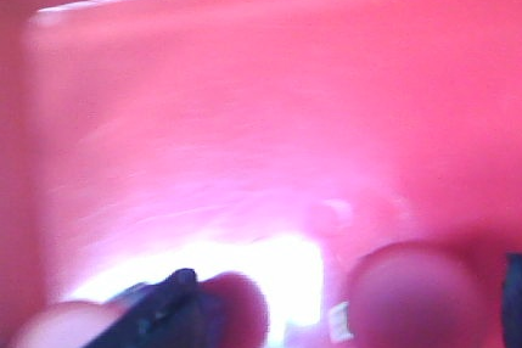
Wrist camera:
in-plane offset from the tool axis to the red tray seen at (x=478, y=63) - 50 mm to the right, 16 mm up.
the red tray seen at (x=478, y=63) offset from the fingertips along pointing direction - 142 mm.
